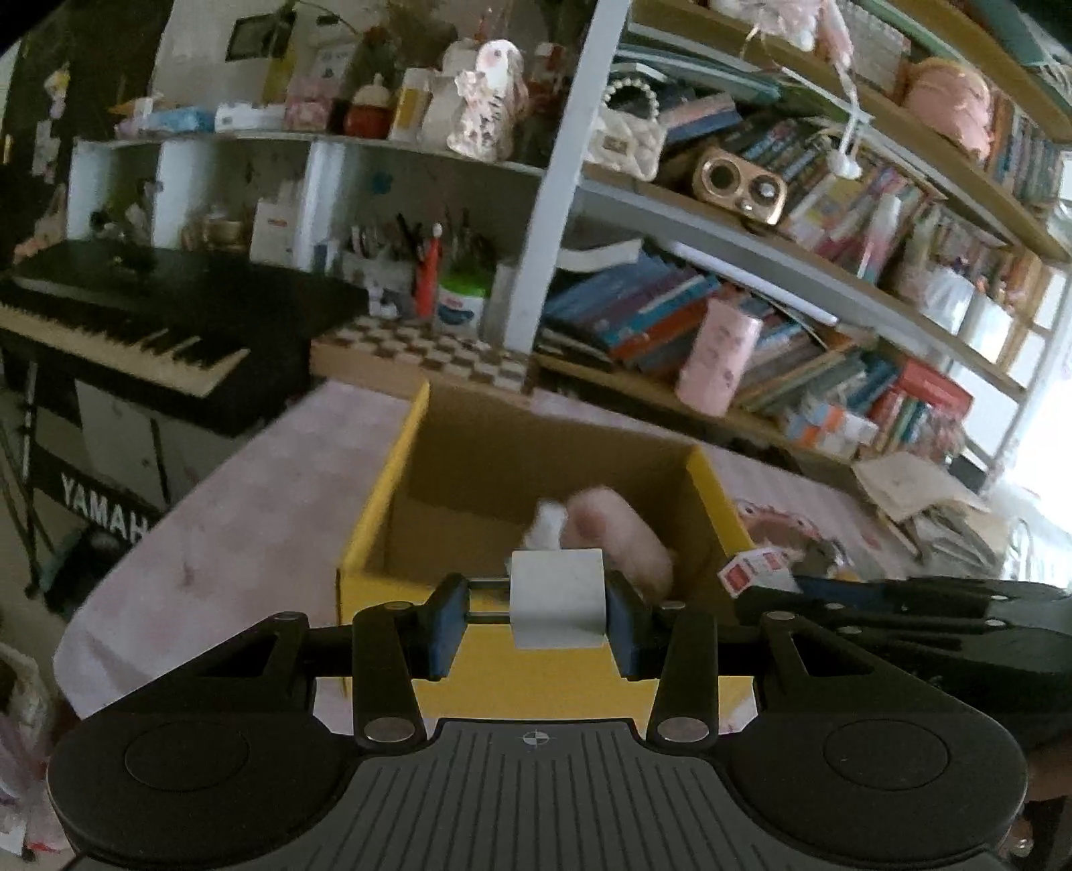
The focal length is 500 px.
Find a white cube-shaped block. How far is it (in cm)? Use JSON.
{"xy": [560, 597], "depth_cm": 13.0}
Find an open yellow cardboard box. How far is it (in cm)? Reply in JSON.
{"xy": [376, 510], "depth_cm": 24.2}
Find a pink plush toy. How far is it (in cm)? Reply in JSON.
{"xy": [627, 530], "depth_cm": 36.8}
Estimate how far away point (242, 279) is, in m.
0.681
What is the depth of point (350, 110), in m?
0.592
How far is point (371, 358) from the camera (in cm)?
56.7
